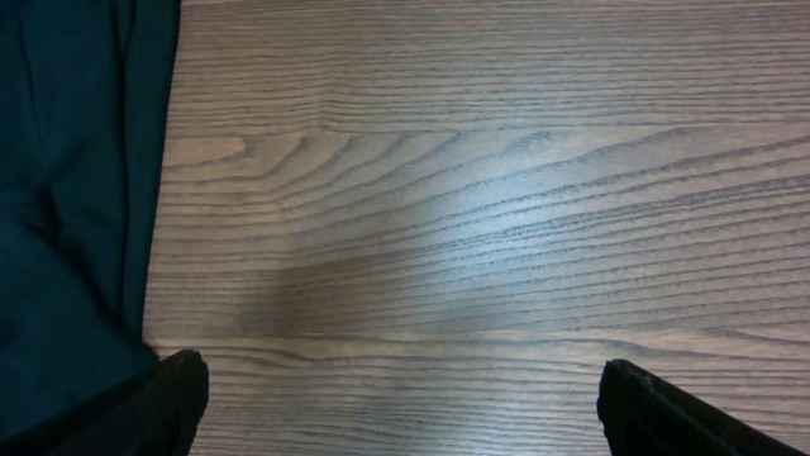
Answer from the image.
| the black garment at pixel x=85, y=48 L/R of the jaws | Left. |
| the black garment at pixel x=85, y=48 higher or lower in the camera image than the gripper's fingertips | Higher. |
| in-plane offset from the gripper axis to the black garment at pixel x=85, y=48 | Left 194mm; up 62mm. |
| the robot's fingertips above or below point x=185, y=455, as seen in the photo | Above. |
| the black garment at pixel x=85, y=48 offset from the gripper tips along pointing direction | 198mm. |
